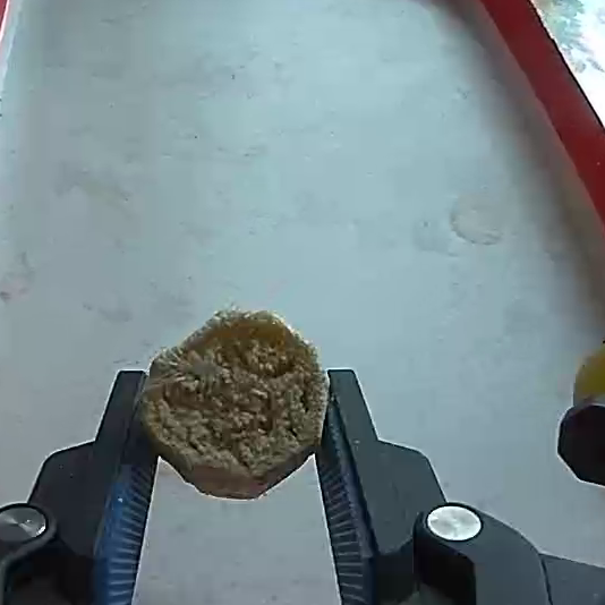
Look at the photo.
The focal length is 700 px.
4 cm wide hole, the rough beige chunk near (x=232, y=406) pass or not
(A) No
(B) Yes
B
